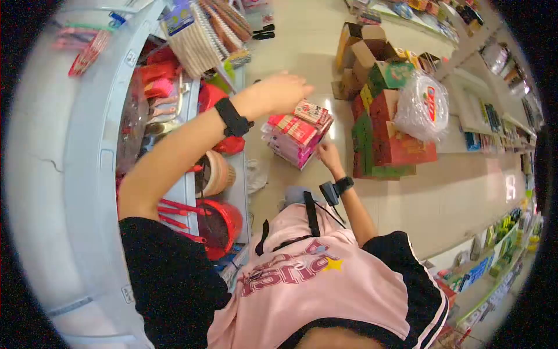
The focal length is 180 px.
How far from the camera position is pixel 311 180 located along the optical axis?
125.4cm

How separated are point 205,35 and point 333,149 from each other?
1.890ft

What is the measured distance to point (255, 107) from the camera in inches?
9.20

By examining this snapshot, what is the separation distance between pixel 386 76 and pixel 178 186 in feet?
3.640

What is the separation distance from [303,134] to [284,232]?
57.0 centimetres

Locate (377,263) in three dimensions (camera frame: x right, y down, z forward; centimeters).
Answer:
(15.8, 14.7, 22.1)

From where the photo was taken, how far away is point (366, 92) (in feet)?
3.324

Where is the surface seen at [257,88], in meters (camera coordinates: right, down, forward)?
(-0.028, -0.119, 0.237)

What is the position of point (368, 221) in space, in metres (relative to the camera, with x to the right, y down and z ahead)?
(0.230, 0.128, 0.395)

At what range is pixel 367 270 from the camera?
21.2 centimetres

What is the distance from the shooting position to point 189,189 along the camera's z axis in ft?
1.882

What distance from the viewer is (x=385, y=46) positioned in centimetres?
75.3

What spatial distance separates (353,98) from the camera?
118.6cm

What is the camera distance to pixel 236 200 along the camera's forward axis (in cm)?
118.3

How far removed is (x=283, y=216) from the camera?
590 millimetres
